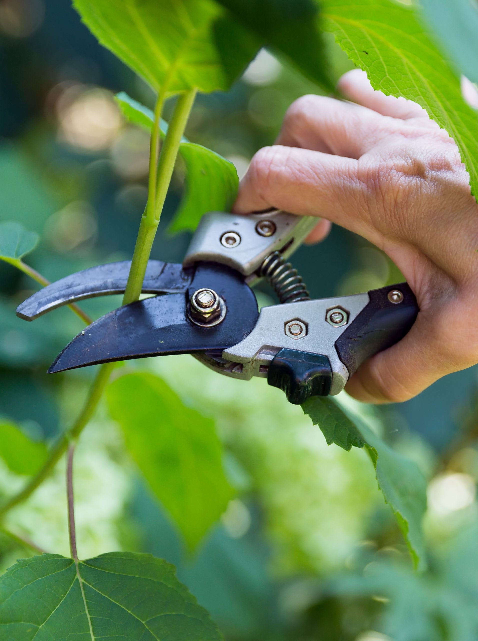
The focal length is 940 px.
(1) Please report the distance between the lens and the black rubber grip at pixel (377, 325). A rough figure will do. Answer in a sentence.
Solution: In camera coordinates, the black rubber grip at pixel (377, 325) has a depth of 38 centimeters.
(2) how far away is the metal coil spring at pixel (284, 279) from the camera in this shot
A rough figure will do. Answer in a sentence.
Solution: In this image, the depth of the metal coil spring at pixel (284, 279) is roughly 40 centimeters.
(3) Judging from the image, how far is the black locking latch at pixel (300, 374) from the black rubber grip at pixel (377, 325)? A rough figure will do. Answer in a sentence.
Solution: The 3D distance between the black locking latch at pixel (300, 374) and the black rubber grip at pixel (377, 325) comes to 4 centimeters.
(4) please estimate depth for the pruning shears at pixel (231, 310)
A rough figure will do. Answer in a sentence.
Solution: Measured from the camera, the pruning shears at pixel (231, 310) are 38 centimeters away.
(5) Going by depth from the camera, is the curved cutting blade at pixel (165, 325) the nearer one relative to the spot at pixel (147, 455)? True or false?
Solution: True
(6) What distance is there between the curved cutting blade at pixel (165, 325) and the metal coil spring at pixel (284, 279)? A rough figure will do. Answer in a sentence.
Solution: The vector from the curved cutting blade at pixel (165, 325) to the metal coil spring at pixel (284, 279) has a length of 6 centimeters.
(7) Tell me the distance between the camera and the black locking latch at pixel (300, 374). A rough figure will do. Answer in a sentence.
Solution: The depth at the black locking latch at pixel (300, 374) is 36 centimeters.
